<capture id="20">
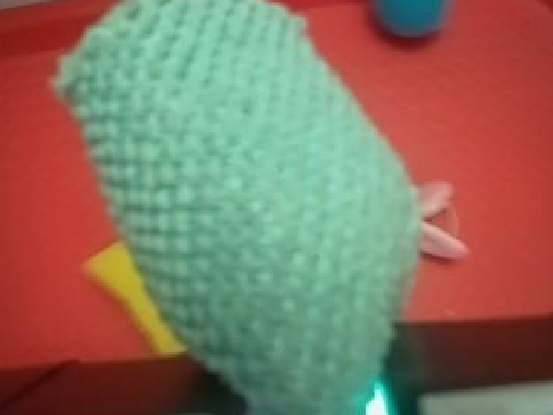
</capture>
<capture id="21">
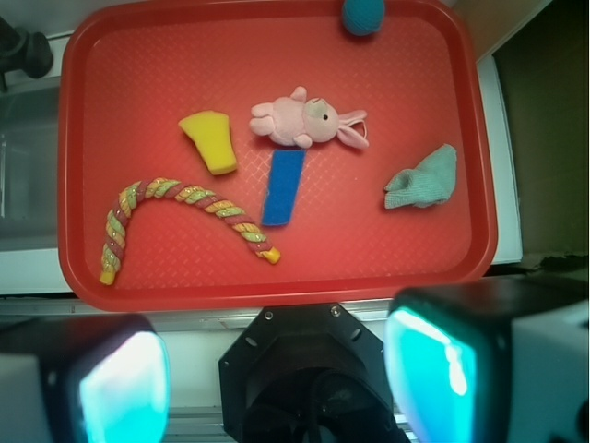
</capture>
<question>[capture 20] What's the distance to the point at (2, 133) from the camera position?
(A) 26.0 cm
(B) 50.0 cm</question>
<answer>(A) 26.0 cm</answer>
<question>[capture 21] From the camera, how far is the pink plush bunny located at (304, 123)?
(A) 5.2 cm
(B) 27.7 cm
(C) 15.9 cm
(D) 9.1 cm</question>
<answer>(B) 27.7 cm</answer>
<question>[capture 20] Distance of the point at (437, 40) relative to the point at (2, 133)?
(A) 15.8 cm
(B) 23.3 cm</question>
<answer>(B) 23.3 cm</answer>
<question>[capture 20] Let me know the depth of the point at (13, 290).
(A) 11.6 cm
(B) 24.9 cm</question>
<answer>(B) 24.9 cm</answer>
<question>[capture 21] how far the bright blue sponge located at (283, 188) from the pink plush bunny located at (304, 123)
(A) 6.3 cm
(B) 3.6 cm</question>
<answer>(A) 6.3 cm</answer>
